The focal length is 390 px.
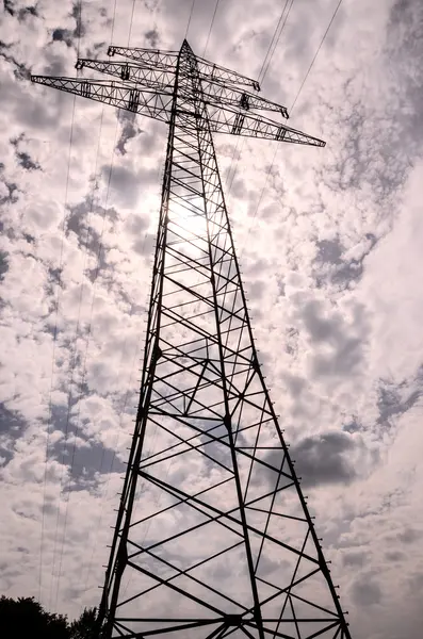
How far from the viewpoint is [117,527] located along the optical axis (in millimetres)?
7012

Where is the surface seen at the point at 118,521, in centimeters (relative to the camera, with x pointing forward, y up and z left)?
(702, -361, 166)

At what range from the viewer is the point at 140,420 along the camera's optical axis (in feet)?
26.5

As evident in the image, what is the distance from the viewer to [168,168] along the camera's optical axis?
12.7m

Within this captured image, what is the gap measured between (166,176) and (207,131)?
3.56m

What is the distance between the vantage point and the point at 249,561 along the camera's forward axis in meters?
6.65

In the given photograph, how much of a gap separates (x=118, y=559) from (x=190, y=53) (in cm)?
2056

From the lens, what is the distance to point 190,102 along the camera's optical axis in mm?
15297

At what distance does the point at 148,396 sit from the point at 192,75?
1502cm

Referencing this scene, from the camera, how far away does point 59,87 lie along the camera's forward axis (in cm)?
1565

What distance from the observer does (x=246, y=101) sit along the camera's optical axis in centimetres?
1816

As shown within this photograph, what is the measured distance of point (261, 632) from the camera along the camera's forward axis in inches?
237

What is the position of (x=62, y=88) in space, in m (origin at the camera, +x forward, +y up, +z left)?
(15.70, 9.21, 5.96)

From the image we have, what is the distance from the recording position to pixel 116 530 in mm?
6992

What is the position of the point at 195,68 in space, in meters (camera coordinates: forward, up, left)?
(17.58, 11.22, 0.71)
